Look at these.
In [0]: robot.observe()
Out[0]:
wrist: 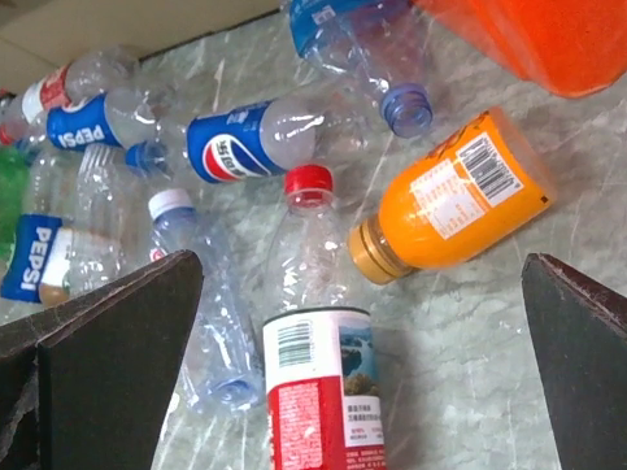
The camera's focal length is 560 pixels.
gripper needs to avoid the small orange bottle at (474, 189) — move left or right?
left
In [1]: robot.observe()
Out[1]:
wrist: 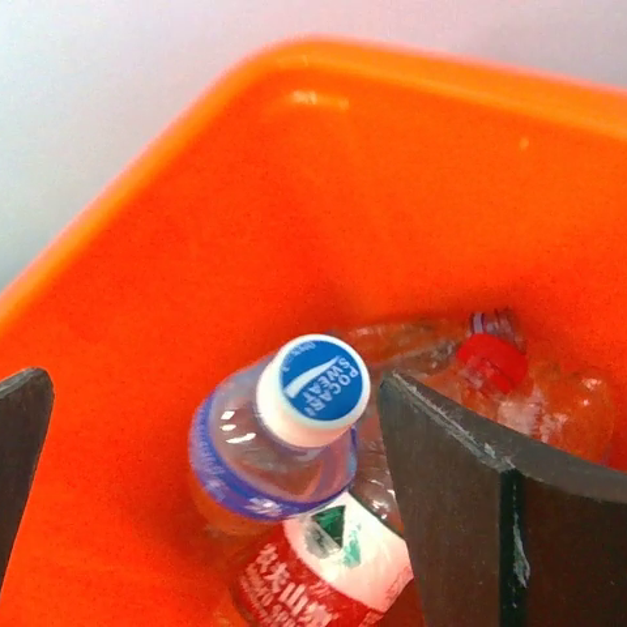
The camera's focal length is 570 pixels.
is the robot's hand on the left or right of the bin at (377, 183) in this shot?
left
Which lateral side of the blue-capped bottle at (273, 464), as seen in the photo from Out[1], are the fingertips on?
left
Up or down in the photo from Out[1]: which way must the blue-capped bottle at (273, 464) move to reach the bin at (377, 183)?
up
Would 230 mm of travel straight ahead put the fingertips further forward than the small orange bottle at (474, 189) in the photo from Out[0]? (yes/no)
yes
